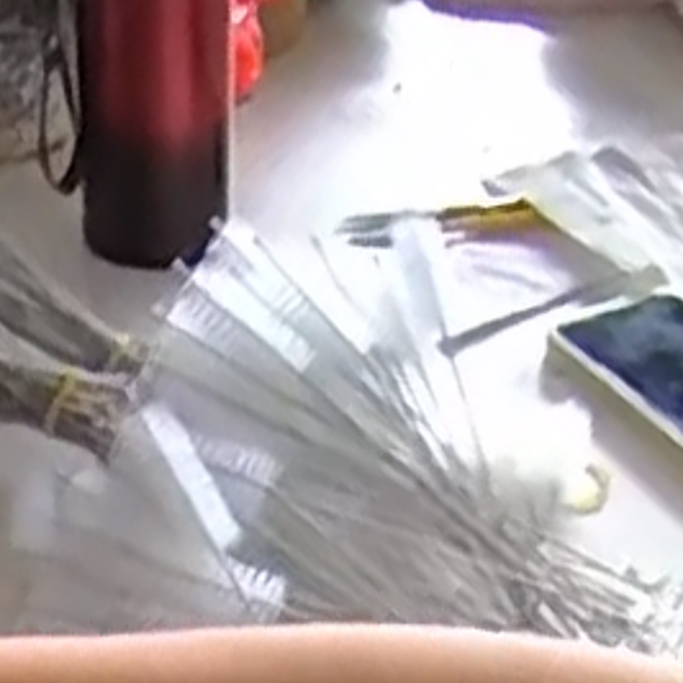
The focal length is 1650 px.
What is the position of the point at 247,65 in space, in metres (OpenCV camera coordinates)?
(-0.049, -0.145, 0.874)

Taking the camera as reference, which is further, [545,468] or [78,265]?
[78,265]

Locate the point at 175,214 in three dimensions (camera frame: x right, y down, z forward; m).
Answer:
(-0.075, -0.058, 0.753)

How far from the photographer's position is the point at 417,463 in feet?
1.871

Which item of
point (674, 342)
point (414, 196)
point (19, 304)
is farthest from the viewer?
point (414, 196)

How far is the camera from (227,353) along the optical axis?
567mm

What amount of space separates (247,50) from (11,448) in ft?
1.094

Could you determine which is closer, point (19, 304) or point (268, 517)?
point (268, 517)

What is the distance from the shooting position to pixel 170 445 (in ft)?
1.704

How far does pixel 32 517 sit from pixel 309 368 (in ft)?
0.362

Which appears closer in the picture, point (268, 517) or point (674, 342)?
point (268, 517)

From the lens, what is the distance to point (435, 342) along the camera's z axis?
2.012 feet

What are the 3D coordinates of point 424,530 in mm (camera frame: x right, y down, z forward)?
(29, 65, 565)

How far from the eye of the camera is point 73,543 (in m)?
0.558

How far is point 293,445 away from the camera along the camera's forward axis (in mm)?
572

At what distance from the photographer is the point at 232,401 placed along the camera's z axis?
1.878ft

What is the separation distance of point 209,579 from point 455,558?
96 millimetres

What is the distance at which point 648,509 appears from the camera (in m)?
0.642

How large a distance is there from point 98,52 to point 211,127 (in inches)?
2.39

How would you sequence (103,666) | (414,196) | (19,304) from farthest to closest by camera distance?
1. (414,196)
2. (19,304)
3. (103,666)

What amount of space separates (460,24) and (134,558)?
0.560 meters

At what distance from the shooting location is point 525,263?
0.770 m

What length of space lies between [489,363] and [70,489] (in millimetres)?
244
